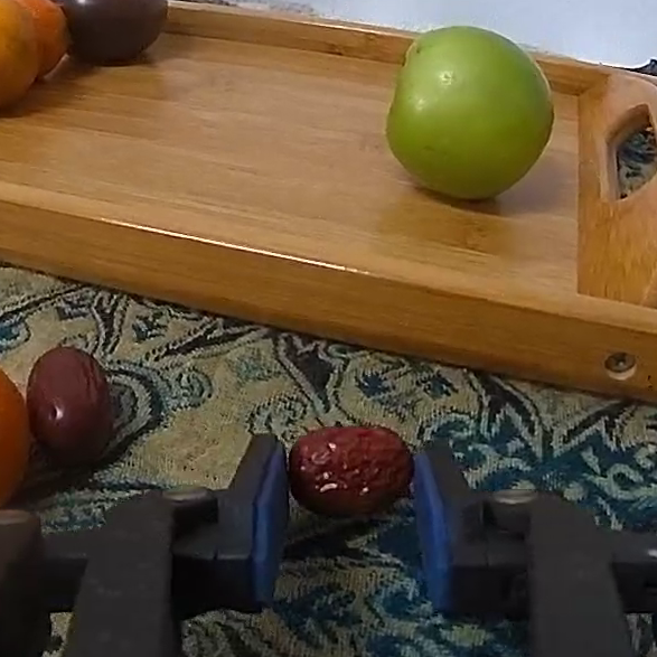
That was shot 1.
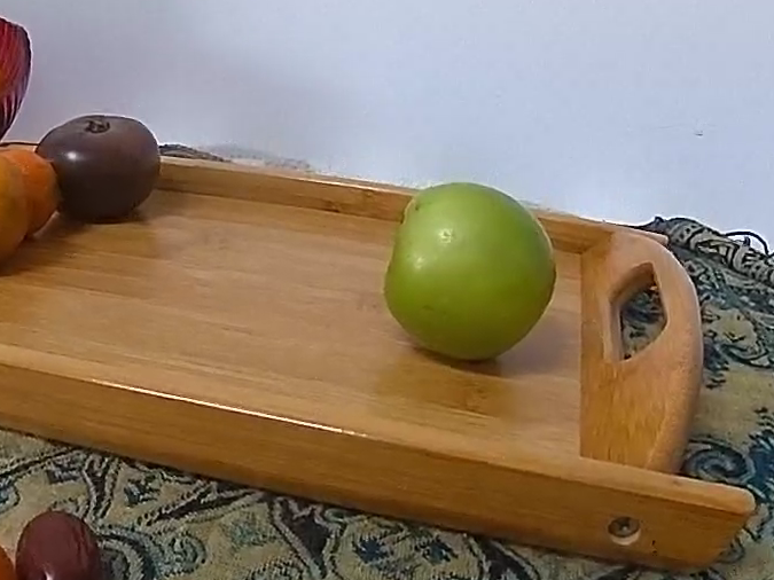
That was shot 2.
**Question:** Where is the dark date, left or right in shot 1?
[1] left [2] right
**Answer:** 1

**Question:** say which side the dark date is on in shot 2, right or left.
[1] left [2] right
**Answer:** 1

